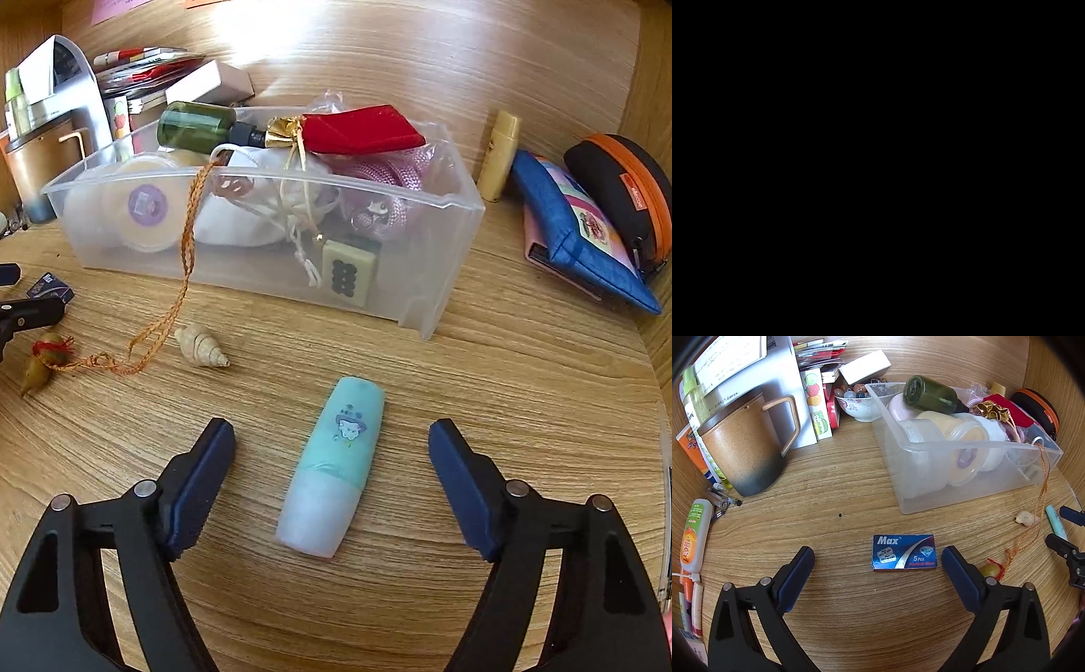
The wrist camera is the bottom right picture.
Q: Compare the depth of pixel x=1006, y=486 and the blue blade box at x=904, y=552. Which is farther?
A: Pixel x=1006, y=486.
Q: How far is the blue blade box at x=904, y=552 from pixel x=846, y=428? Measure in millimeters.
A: About 210 mm.
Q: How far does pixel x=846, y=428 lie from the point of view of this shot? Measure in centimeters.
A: About 23.1 cm.
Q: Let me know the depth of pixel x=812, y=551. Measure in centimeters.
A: About 10.6 cm.
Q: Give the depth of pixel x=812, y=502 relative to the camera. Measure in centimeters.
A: About 14.6 cm.
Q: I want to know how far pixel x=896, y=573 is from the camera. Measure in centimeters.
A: About 10.8 cm.
